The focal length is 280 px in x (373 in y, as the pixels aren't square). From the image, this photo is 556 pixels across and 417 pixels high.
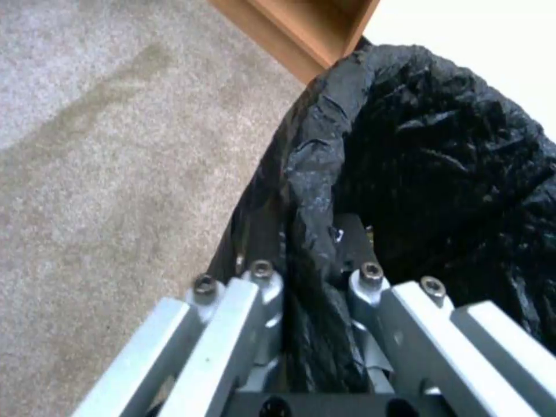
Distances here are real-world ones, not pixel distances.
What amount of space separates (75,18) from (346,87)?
49.7cm

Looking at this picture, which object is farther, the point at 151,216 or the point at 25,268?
the point at 151,216

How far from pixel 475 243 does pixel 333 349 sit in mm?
197

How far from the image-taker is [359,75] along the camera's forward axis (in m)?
0.14

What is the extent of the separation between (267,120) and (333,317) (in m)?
0.48

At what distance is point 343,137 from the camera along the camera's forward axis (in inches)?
4.79

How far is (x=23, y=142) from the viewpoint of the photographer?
32.3 centimetres

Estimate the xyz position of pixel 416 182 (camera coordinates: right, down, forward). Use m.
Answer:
(0.104, -0.014, 0.213)

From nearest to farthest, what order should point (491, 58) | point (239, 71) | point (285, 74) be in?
point (239, 71), point (285, 74), point (491, 58)

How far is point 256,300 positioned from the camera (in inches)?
3.00

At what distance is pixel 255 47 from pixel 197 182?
0.34 m

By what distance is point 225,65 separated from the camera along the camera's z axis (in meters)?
0.56

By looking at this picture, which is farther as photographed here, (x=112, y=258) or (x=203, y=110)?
(x=203, y=110)

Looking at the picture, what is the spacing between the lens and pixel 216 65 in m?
0.55

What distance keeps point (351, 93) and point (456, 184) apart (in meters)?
0.13

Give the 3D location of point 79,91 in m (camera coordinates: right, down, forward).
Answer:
(-0.273, -0.120, 0.385)

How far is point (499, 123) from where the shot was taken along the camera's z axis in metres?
0.18

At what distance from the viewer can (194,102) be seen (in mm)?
472

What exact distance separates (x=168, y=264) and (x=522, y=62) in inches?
39.07

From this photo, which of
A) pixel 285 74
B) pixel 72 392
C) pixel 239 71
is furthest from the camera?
pixel 285 74

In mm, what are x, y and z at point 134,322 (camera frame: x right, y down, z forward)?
(-151, 89, 295)

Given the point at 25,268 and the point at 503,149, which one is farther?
the point at 25,268

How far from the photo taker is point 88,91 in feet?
1.28
